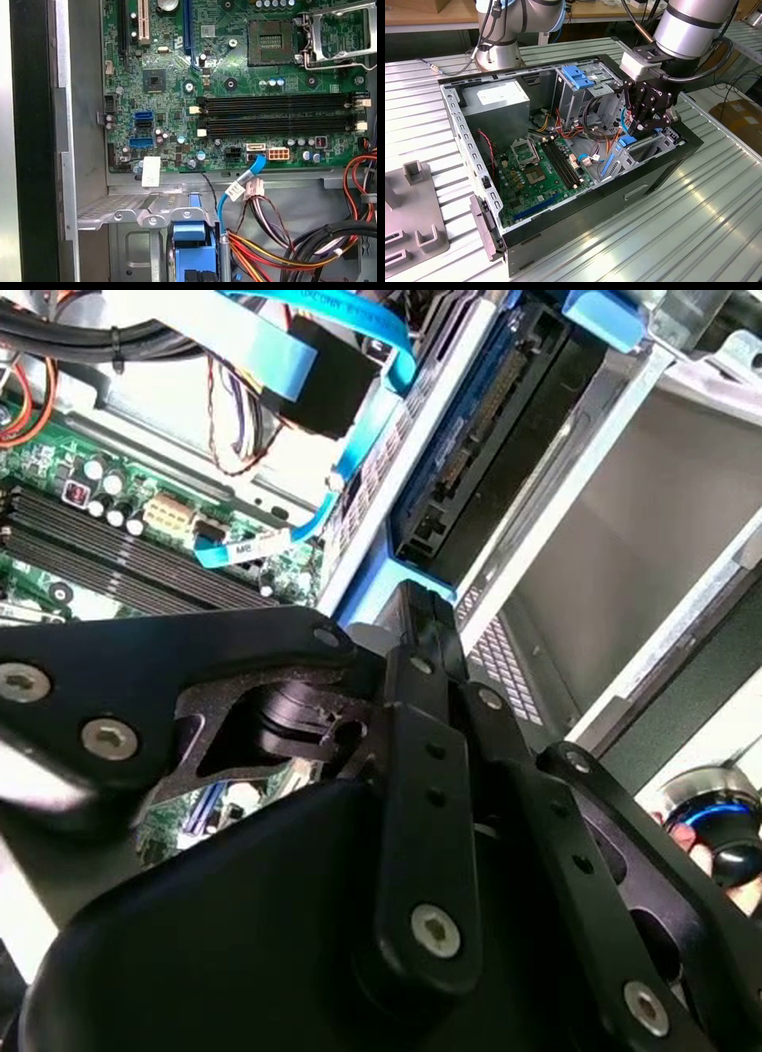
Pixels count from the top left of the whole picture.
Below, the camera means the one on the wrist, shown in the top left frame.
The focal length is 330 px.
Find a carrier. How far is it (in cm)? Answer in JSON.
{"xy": [188, 240], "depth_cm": 17.2}
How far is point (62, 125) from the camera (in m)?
0.162
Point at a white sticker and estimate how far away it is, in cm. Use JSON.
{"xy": [149, 172], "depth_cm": 25.2}
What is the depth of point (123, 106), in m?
0.311
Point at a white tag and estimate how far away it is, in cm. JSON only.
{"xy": [234, 191], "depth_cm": 26.2}
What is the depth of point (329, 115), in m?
0.299
